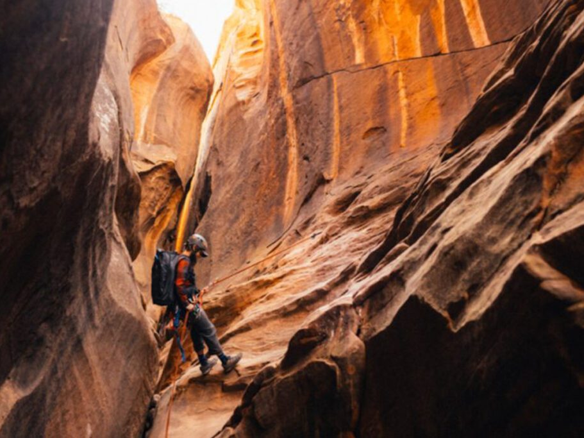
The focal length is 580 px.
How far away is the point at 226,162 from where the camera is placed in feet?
58.1

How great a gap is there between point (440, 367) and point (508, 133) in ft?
7.55

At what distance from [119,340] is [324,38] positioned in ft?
30.0

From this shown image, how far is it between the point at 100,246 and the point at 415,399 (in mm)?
4480

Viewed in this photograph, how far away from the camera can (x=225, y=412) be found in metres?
8.09

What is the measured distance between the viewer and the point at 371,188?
1046cm

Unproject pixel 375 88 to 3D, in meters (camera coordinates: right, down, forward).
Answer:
(1.82, -2.82, 12.44)

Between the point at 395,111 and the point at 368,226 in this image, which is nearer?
the point at 368,226

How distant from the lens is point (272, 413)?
18.8 ft

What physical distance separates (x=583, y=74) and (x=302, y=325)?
11.2 feet

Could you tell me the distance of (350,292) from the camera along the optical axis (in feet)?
20.4

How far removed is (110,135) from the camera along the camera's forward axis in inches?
257

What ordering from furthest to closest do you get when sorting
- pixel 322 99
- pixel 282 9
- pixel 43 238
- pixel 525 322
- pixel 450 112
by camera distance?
pixel 282 9
pixel 322 99
pixel 450 112
pixel 43 238
pixel 525 322

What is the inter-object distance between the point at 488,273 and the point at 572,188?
81cm

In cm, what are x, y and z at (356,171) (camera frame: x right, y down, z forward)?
(133, -97, 1175)

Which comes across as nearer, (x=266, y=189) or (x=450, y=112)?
(x=450, y=112)

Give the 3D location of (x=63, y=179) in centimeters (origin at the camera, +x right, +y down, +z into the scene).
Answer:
(-204, -35, 515)

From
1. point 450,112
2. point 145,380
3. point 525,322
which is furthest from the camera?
point 450,112

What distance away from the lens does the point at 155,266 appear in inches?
337

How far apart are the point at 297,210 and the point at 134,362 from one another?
564cm

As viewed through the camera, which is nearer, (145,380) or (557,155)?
(557,155)

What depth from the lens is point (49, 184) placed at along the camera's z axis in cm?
490

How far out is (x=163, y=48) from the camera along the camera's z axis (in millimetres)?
24328
